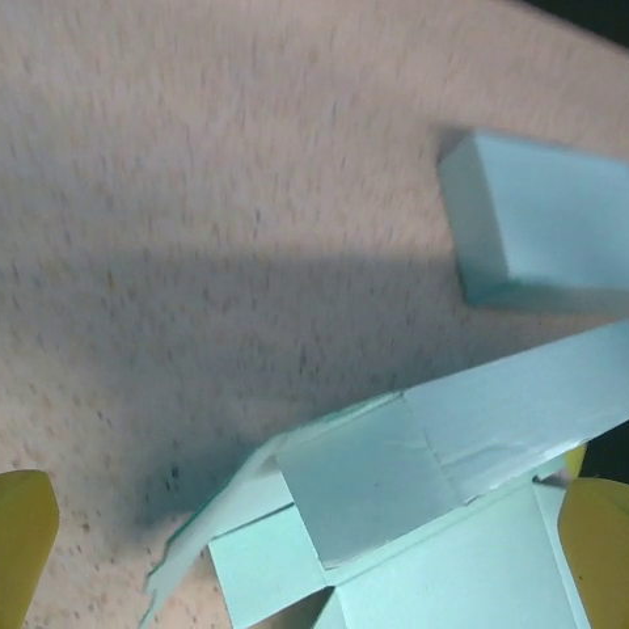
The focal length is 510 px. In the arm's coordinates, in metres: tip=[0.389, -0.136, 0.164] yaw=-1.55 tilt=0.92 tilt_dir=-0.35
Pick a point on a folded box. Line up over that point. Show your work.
Folded box: pixel (556, 223)
Spot straight below the gripper: (161, 502)
Offset right in the image ≈ 0.221 m
Offset up in the image ≈ 0.167 m
Image right, in the arm's axes = (cos(yaw), sin(yaw)) = (cos(-1.55), sin(-1.55)) = (0.021, -1.000)
Image up, in the arm's axes = (-sin(yaw), cos(yaw)) = (1.000, 0.021)
Move = offset right × image right + offset up × image up = 0.221 × (0.021, -1.000) + 0.167 × (1.000, 0.021) = (0.172, -0.217) m
Goal = tip + move = (0.389, -0.136) + (0.172, -0.217) = (0.561, -0.353) m
Length of the move = √(0.172² + (-0.217)²) = 0.277 m
Lined up already (within 0.02 m)? 0.277 ≥ 0.02, so no
